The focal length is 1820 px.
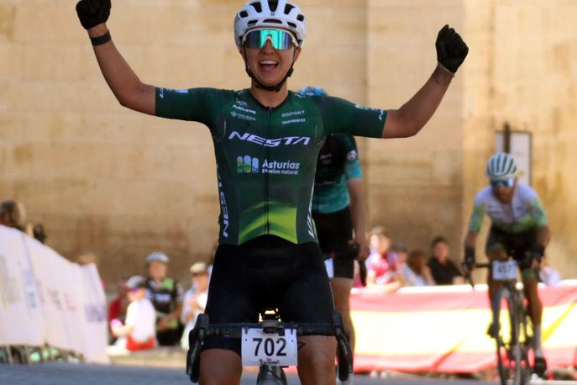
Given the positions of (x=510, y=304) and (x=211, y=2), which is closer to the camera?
(x=510, y=304)

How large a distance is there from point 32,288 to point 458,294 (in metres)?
4.45

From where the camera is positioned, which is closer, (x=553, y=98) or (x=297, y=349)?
(x=297, y=349)

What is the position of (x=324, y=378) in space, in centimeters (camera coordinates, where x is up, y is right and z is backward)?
(-69, 13, -673)

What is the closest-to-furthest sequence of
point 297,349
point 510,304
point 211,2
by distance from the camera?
1. point 297,349
2. point 510,304
3. point 211,2

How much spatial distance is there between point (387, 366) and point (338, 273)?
28.7 ft

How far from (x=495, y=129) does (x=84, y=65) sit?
557cm

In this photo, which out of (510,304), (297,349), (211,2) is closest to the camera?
(297,349)

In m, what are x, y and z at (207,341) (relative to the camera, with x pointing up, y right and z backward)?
(-0.55, -0.30, -6.71)

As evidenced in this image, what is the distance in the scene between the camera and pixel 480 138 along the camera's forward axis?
2420 centimetres

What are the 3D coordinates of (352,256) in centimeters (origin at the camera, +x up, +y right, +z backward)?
(-37, 37, -1049)

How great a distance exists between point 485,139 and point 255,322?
1784cm

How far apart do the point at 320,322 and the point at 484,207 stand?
7.86 metres

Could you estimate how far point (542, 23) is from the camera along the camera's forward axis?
25.3m

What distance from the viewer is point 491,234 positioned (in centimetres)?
1469

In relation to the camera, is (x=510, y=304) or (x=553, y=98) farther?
(x=553, y=98)

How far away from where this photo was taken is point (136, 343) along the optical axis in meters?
20.4

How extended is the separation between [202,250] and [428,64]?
3.87m

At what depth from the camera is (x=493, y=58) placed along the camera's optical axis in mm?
24402

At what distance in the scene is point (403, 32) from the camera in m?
23.9

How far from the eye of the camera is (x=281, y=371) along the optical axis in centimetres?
679

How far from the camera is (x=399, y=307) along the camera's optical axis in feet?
62.8

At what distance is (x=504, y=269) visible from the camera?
14.5 m
